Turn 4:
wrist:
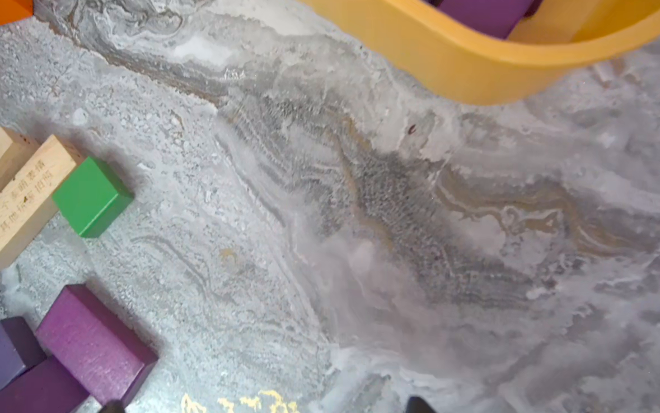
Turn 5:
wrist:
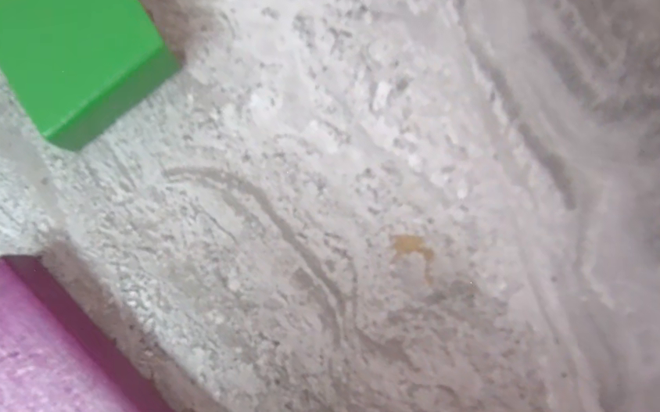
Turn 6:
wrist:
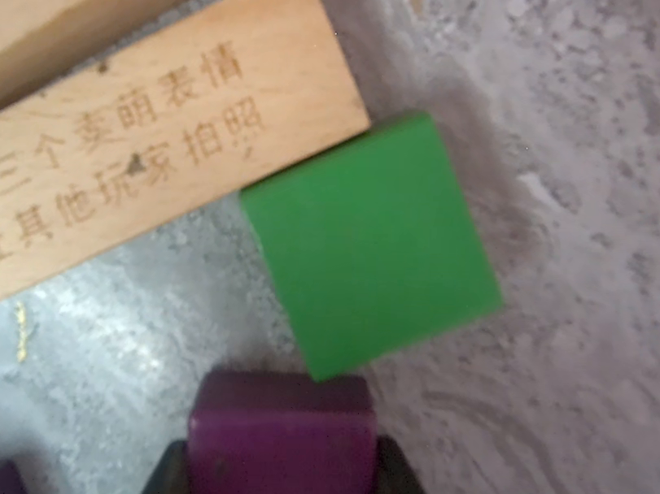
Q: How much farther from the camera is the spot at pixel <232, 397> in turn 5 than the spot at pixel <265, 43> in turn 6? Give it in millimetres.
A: 37 millimeters
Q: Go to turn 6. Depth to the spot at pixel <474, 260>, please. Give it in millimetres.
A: Roughly 83 millimeters
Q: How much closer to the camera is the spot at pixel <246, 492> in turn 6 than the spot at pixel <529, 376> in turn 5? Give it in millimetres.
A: 26 millimeters
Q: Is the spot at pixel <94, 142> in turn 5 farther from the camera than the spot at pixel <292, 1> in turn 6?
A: Yes
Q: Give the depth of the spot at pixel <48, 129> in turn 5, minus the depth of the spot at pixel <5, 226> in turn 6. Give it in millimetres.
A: 21 millimeters
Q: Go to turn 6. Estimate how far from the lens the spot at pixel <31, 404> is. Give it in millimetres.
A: Roughly 102 millimeters
